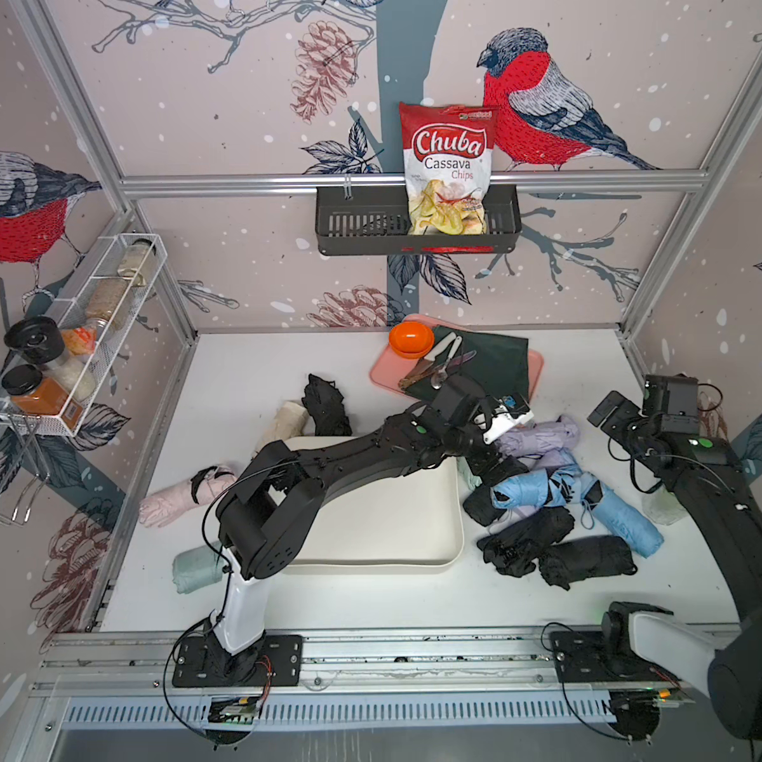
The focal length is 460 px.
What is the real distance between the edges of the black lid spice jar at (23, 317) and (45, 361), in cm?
7.3
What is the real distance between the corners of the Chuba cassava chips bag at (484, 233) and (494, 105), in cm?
22.3
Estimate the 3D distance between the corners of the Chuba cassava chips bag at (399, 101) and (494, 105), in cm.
17.5
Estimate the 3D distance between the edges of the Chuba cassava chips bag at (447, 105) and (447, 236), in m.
0.232
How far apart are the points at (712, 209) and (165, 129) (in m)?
1.107
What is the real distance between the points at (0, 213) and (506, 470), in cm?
87.2
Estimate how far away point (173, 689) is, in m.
0.728
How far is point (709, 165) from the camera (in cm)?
91.8
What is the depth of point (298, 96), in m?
0.852
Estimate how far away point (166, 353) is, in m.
1.179
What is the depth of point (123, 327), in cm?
80.5
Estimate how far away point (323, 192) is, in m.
0.932
